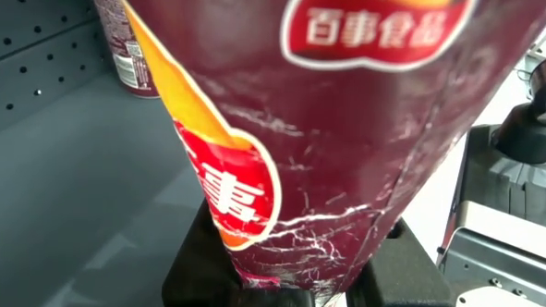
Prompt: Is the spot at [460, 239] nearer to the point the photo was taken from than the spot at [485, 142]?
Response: Yes

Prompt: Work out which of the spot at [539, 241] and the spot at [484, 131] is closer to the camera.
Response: The spot at [539, 241]

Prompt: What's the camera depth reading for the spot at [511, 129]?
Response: About 17.6 inches

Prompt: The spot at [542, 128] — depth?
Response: About 15.9 inches

